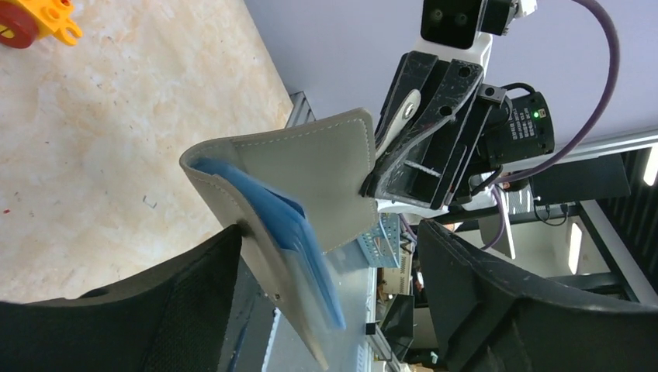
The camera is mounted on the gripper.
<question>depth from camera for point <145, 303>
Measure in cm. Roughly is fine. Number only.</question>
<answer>7</answer>
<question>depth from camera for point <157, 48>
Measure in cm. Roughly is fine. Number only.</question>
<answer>36</answer>
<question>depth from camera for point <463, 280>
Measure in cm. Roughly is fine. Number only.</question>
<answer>10</answer>
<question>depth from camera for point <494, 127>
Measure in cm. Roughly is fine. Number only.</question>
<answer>29</answer>
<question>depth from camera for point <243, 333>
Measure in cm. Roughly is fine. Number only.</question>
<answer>39</answer>
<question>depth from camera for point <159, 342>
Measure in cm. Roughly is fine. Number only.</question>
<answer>8</answer>
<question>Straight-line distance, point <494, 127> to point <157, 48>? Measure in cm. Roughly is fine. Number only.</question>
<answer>35</answer>
